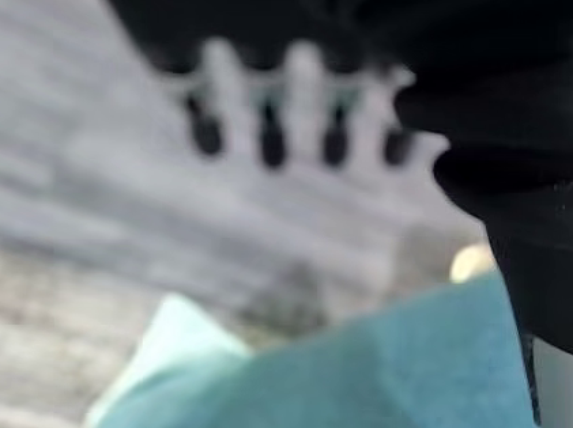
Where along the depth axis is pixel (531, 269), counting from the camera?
3.0 in
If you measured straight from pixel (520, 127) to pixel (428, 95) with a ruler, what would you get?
0.6 in
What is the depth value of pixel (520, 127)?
2.3 in
